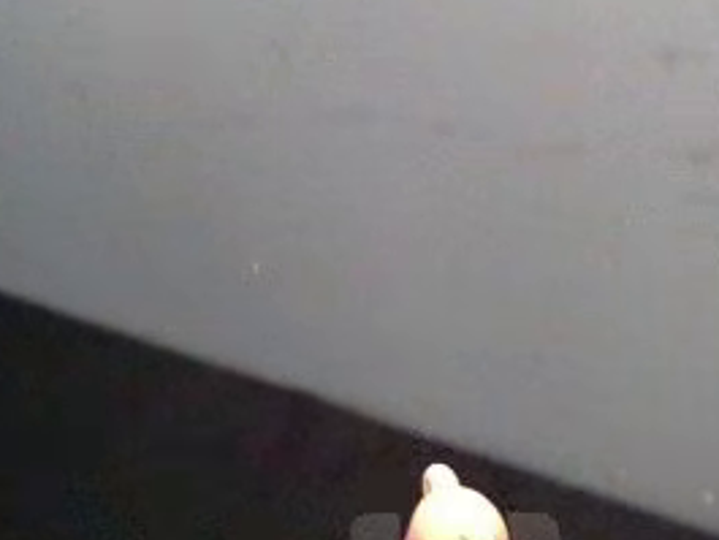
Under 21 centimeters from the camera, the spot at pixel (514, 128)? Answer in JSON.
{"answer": false}
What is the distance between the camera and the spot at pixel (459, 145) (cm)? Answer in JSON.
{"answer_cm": 51.3}
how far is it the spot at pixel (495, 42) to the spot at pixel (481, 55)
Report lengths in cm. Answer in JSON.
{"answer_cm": 1.0}
